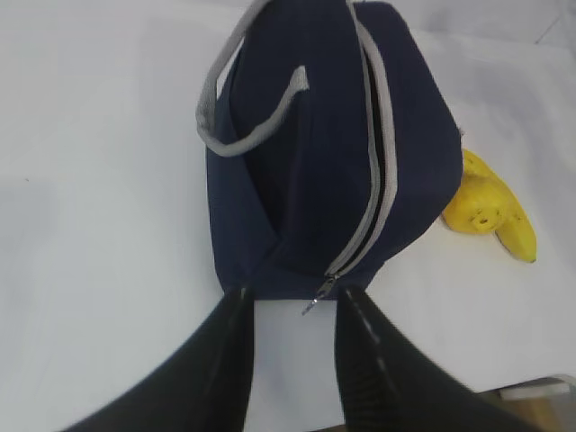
Q1. Could you estimate how far the point at 267,413 is from the camera?
(1) 31.3 in
(2) 67.4 in
(3) 14.6 in
(4) 6.8 in
A1. 3

Q2. What is the depth value of the point at 16,223?
(1) 15.6 in
(2) 147.0 in
(3) 32.9 in
(4) 69.6 in
A2. 1

Q3. Find the depth of the point at 382,378.
(1) 4.5 in
(2) 3.0 in
A3. 2

Q4. So how far away from us is the point at 487,247 in this picture?
(1) 5.5 in
(2) 10.6 in
(3) 20.6 in
(4) 40.2 in
A4. 3

Q5. Distance, the point at 231,380 to the point at 487,247?
(1) 49.5 in
(2) 31.4 in
(3) 19.9 in
A5. 3

Q6. Between the point at 16,223 and the point at 267,413, what's the distance?
(1) 10.8 in
(2) 5.0 in
A6. 1

Q7. The point at 212,47 vs the point at 164,143, which is nearer the lens?
(1) the point at 164,143
(2) the point at 212,47
A7. 1

